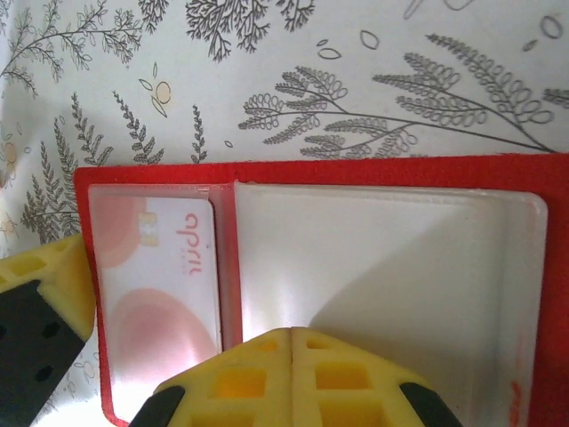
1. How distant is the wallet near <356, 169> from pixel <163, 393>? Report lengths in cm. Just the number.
6.2
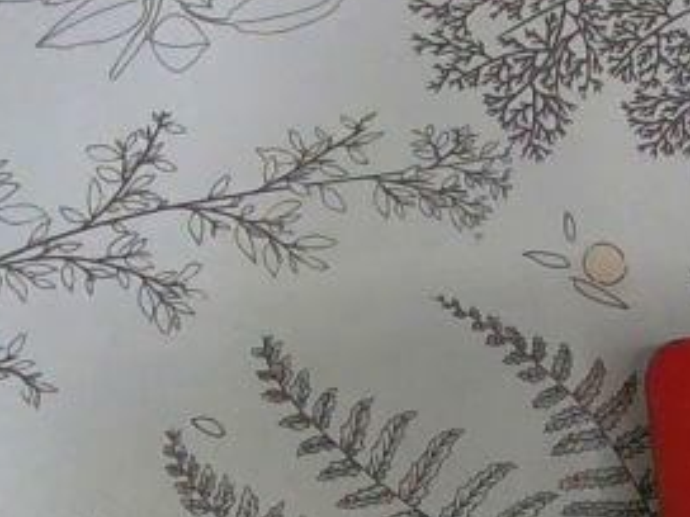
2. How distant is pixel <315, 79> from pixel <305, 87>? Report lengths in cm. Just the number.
0.2
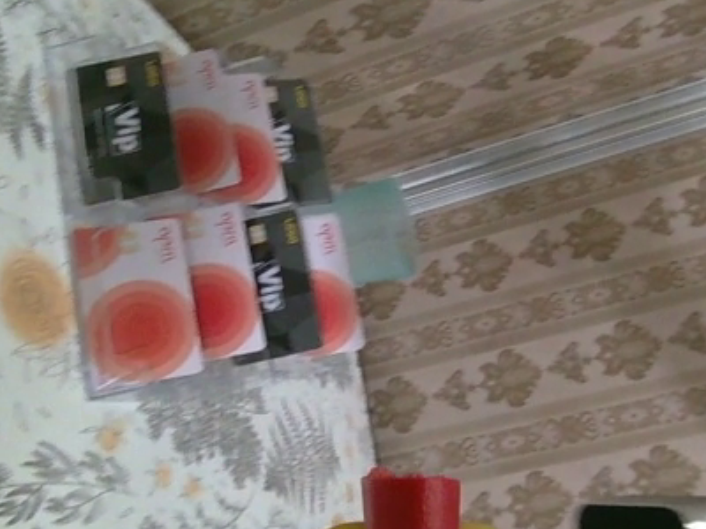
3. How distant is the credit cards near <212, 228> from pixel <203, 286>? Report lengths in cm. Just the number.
3.4
